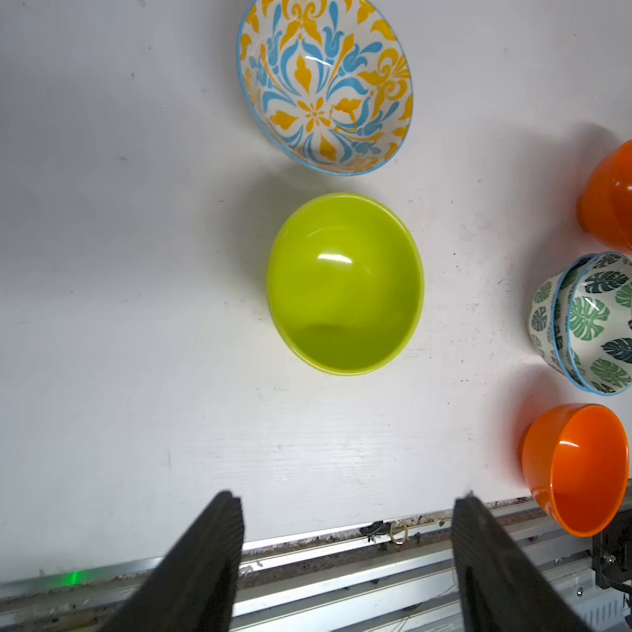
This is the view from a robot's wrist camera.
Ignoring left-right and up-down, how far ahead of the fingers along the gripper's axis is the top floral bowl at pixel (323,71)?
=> Roughly 260 mm
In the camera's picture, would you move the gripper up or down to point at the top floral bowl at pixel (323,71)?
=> Up
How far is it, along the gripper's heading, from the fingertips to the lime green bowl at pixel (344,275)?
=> Roughly 194 mm
